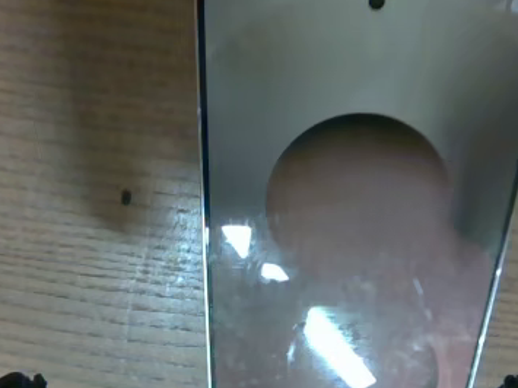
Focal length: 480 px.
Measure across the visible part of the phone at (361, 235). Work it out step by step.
True span ≈ 7.7 cm
Edges: (205, 235), (505, 235)
Apparent span = 505 − 205 = 300 px
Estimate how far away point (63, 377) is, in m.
0.152
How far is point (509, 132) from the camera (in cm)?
11.1
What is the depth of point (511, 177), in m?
0.116
